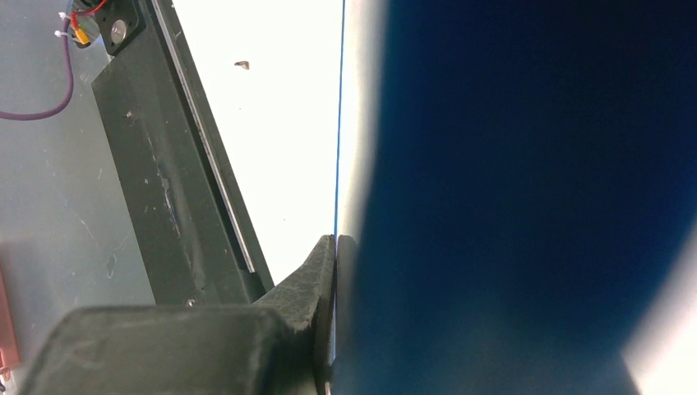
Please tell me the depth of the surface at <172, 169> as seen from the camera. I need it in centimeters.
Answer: 40.0 centimeters.
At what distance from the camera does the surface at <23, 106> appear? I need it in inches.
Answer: 21.7 inches.
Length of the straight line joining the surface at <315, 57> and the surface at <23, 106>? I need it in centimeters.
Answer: 53.0 centimeters.
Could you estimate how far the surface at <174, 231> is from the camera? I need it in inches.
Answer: 15.6 inches.
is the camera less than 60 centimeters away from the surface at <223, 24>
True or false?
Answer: True.
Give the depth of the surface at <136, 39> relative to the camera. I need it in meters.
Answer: 0.432 meters.
